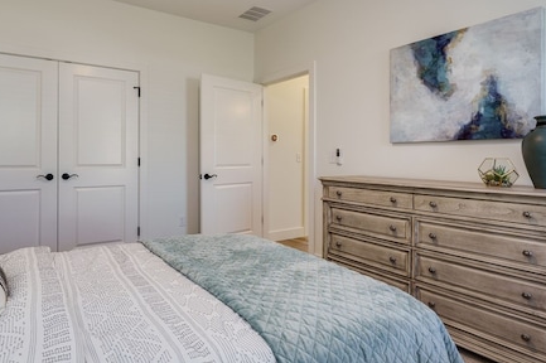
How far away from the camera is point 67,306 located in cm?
116

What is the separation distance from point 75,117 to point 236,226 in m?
2.07

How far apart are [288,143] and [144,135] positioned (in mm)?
2037

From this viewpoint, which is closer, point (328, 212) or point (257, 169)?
point (328, 212)

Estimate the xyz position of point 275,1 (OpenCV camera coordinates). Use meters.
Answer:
(0.02, -1.85, 3.52)

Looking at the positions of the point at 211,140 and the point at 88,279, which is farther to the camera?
the point at 211,140

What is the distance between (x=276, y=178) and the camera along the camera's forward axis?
4874 millimetres

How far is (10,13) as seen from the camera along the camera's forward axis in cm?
296

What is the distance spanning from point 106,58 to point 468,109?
3273 mm

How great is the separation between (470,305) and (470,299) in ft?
0.12

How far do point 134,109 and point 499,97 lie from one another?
322 cm

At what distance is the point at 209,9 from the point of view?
12.0 ft

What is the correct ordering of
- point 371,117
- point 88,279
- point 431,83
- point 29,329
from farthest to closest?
1. point 371,117
2. point 431,83
3. point 88,279
4. point 29,329

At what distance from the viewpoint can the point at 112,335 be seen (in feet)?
3.25

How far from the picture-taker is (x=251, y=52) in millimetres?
4490

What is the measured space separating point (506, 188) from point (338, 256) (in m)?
1.22

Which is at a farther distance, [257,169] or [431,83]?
[257,169]

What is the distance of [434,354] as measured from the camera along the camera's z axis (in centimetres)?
123

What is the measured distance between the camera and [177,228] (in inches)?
158

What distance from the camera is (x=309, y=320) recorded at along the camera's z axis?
112 cm

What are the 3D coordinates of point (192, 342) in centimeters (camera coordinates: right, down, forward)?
(-22, 43, 98)

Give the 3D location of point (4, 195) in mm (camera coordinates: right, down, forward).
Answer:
(-2395, 126, 3040)

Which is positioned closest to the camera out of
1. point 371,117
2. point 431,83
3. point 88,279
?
point 88,279
